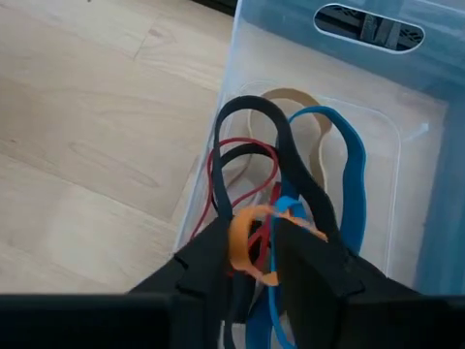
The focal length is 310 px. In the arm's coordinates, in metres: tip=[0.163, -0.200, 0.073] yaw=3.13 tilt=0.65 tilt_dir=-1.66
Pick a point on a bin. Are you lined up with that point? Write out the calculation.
Bin: at (449, 194)
Spot straight below the gripper: (228, 246)
Offset right in the image ≈ 0.141 m
Offset up in the image ≈ 0.033 m
Image right, in the arm's axes = (cos(yaw), sin(yaw)) = (cos(3.13), sin(3.13)) = (-1.000, 0.012)
Image up, in the arm's axes = (-sin(yaw), cos(yaw)) = (-0.012, -1.000)
Move = offset right × image right + offset up × image up = 0.141 × (-1.000, 0.012) + 0.033 × (-0.012, -1.000) = (-0.141, -0.031) m
New position = tip + move = (0.163, -0.200) + (-0.141, -0.031) = (0.022, -0.231) m
Distance to move = √((-0.141)² + (-0.031)²) = 0.144 m
Lined up (within 0.02 m)? 0.144 ≥ 0.02, so no
